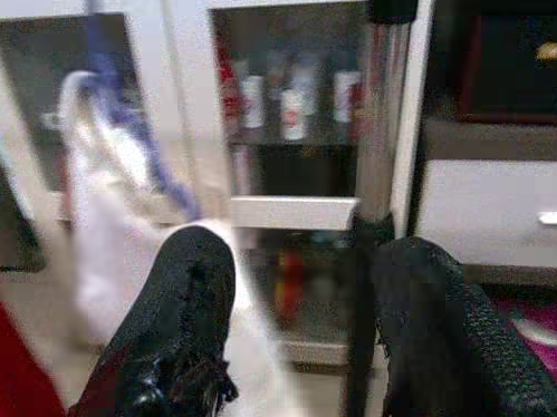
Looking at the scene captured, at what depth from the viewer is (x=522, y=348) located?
6.4cm

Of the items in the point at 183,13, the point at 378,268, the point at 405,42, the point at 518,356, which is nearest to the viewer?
the point at 518,356

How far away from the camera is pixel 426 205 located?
82.9 centimetres

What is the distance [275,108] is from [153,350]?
76.2cm

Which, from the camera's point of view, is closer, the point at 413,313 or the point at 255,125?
the point at 413,313

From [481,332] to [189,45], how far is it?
2.377 ft

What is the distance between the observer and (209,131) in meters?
0.790

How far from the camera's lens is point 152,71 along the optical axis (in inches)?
29.05

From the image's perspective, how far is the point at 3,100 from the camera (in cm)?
79.0

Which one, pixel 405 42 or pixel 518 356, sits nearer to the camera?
pixel 518 356

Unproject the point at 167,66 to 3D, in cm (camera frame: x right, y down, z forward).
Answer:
(-18.1, -23.2, 73.3)

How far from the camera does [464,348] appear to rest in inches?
2.58

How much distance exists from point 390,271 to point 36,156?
901mm

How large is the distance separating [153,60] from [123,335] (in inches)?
28.88

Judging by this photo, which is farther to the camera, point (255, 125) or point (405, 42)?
point (255, 125)

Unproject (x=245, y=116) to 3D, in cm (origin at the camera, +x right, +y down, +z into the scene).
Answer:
(-5.9, -16.2, 79.4)

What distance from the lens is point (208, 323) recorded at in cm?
7.2

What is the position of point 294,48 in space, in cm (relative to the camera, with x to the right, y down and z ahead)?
(2.6, -27.1, 76.5)

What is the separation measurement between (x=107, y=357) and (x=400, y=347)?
5.2 centimetres

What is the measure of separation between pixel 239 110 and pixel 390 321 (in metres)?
0.726

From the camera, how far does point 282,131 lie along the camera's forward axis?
813mm

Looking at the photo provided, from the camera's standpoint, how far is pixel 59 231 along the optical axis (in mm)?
921

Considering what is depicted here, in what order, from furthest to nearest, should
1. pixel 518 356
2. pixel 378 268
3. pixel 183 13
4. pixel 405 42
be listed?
pixel 183 13
pixel 405 42
pixel 378 268
pixel 518 356
